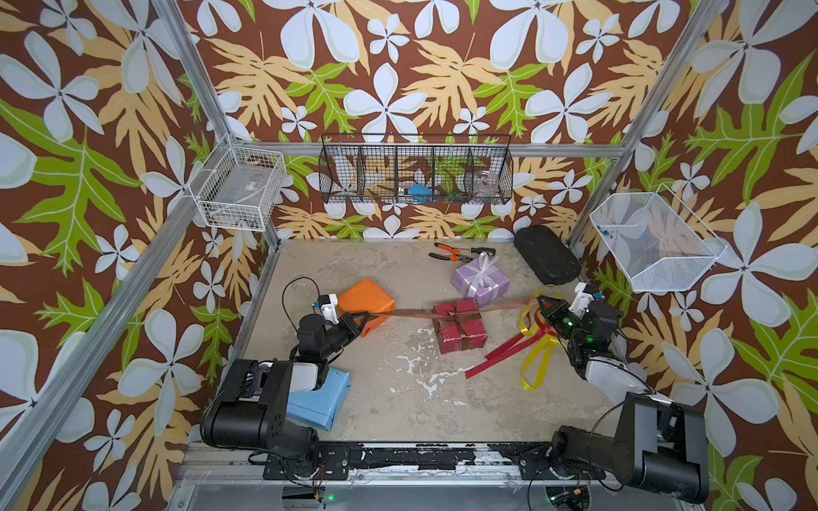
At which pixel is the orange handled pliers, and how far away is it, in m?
(457, 256), 1.160 m
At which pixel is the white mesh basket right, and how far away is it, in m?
(661, 246), 0.826 m
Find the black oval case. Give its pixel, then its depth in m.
(555, 262), 1.089 m
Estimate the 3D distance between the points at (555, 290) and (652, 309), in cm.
27.3
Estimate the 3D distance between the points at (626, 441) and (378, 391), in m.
0.586
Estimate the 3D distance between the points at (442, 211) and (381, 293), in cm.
40.3
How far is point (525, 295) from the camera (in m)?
1.091
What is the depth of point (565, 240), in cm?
126.6
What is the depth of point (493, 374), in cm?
90.3
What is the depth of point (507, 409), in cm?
84.3
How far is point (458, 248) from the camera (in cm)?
119.7
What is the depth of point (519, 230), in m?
1.195
